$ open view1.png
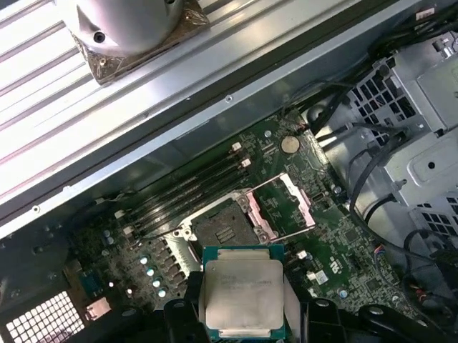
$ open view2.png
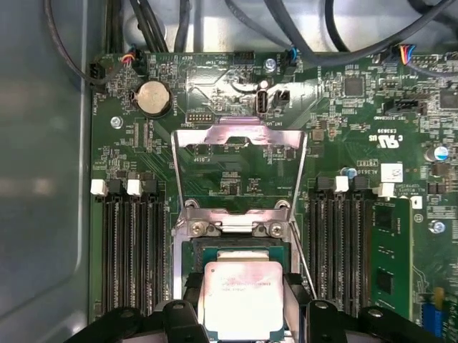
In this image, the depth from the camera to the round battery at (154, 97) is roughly 0.169m.
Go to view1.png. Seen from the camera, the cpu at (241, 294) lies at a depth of 0.154m.
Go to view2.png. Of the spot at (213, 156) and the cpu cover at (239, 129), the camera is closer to the cpu cover at (239, 129).
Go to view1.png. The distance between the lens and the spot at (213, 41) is 0.357m.
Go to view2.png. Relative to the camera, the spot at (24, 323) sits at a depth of 0.124m.
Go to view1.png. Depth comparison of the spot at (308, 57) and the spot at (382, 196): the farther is the spot at (382, 196).
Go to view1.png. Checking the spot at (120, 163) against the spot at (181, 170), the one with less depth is the spot at (120, 163).
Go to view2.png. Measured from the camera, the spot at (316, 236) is 0.168m away.
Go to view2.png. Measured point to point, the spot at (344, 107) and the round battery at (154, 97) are 0.116m apart.
